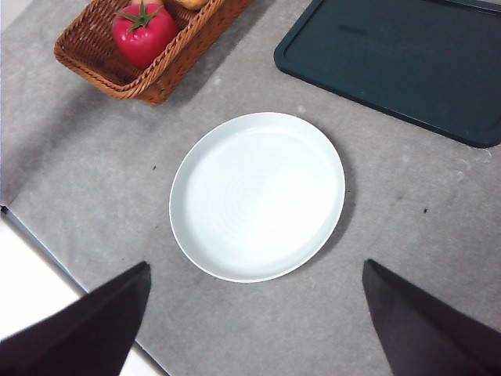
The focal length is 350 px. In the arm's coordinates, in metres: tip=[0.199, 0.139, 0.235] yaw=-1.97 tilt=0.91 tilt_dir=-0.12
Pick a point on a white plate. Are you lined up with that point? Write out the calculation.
White plate: pixel (257, 197)
Going straight down, the gripper lands at: (336, 335)
Error right in the picture ≈ -0.066 m
Error up in the picture ≈ 0.134 m
Picture right, in the arm's axes = (cos(yaw), sin(yaw)) = (cos(-1.97), sin(-1.97)) = (-0.389, -0.921)
Picture up, in the arm's axes = (-sin(yaw), cos(yaw)) = (0.921, -0.389)
Move = error right × picture right + error up × picture up = -0.066 × (-0.389, -0.921) + 0.134 × (0.921, -0.389) = (0.149, 0.009) m
New position = tip + move = (0.199, 0.139) + (0.149, 0.009) = (0.348, 0.148) m
Length of the move = √(0.149² + 0.009²) = 0.149 m
Lined up (within 0.02 m)? 0.149 ≥ 0.02, so no
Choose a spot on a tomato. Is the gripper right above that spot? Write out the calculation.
Tomato: pixel (142, 32)
Going straight down, the gripper lands at: (336, 335)
Error right in the picture ≈ -0.197 m
Error up in the picture ≈ 0.349 m
Picture right, in the arm's axes = (cos(yaw), sin(yaw)) = (cos(-1.97), sin(-1.97)) = (-0.389, -0.921)
Picture up, in the arm's axes = (-sin(yaw), cos(yaw)) = (0.921, -0.389)
Move = error right × picture right + error up × picture up = -0.197 × (-0.389, -0.921) + 0.349 × (0.921, -0.389) = (0.398, 0.046) m
New position = tip + move = (0.199, 0.139) + (0.398, 0.046) = (0.597, 0.185) m
Length of the move = √(0.398² + 0.046²) = 0.401 m
Lined up (within 0.02 m)? 0.401 ≥ 0.02, so no
